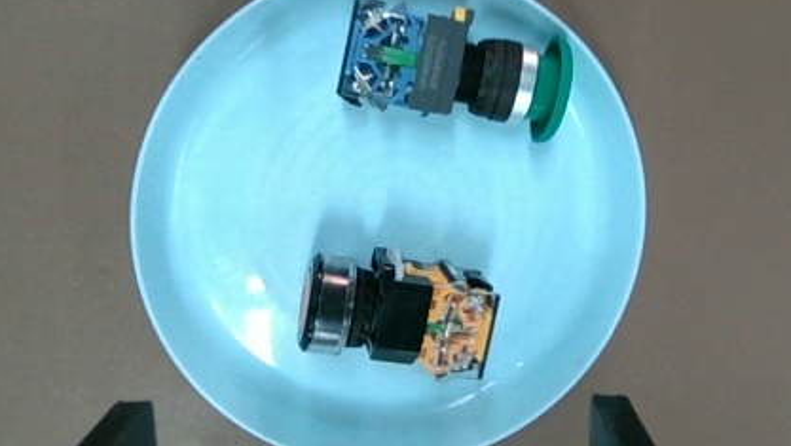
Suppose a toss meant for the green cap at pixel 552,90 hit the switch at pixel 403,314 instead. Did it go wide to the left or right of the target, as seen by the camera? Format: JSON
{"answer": "left"}
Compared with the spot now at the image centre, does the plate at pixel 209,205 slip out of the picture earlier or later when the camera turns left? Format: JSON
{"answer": "later"}
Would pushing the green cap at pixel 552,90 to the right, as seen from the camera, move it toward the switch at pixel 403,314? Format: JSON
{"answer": "no"}
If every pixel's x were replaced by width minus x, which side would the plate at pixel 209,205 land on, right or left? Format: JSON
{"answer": "right"}
